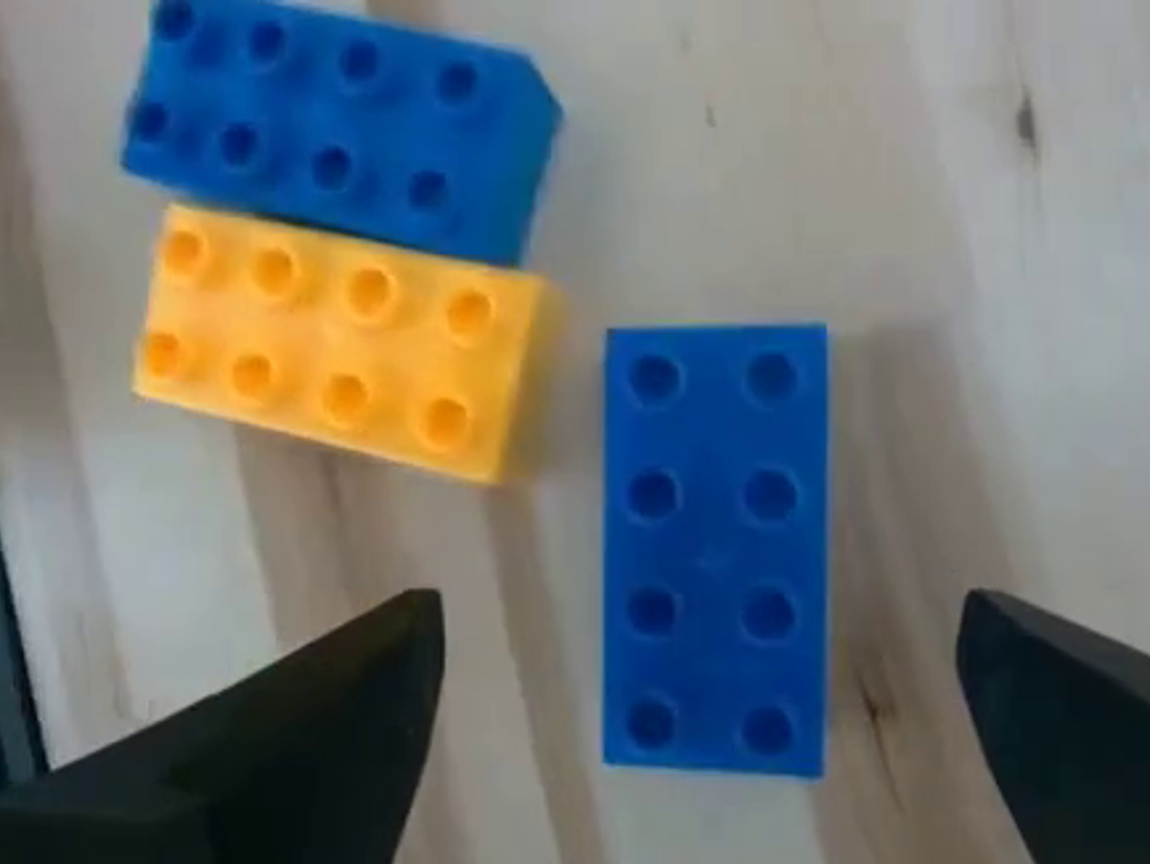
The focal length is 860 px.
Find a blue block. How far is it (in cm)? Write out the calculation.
Pixel: (714, 547)
Edge pixels: (715, 324), (715, 769)
Size in pixels = 769 - 324 = 445 px
Actual size ≈ 5.9 cm
Distance = focal length × actual size / size in pixels = 860 × 5.9 / 445 = 11.4 cm
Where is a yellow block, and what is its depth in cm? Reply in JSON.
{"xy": [340, 345], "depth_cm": 12.5}
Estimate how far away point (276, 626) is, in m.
0.153
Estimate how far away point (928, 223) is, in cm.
12.9
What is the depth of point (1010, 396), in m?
0.128
